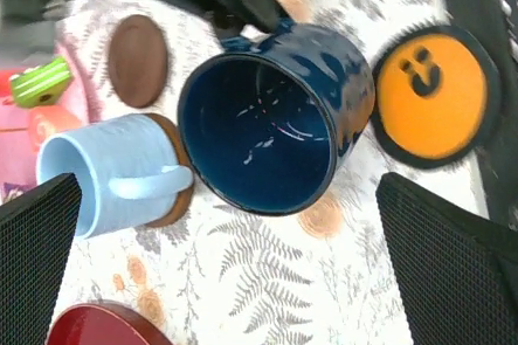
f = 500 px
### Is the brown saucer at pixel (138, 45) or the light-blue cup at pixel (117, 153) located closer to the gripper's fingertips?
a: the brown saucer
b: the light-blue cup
b

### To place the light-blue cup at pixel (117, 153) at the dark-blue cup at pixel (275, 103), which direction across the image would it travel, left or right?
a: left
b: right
b

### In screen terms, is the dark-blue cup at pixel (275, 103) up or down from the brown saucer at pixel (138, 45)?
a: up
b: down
b

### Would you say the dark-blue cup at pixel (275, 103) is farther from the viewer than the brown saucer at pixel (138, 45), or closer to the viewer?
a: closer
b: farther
a

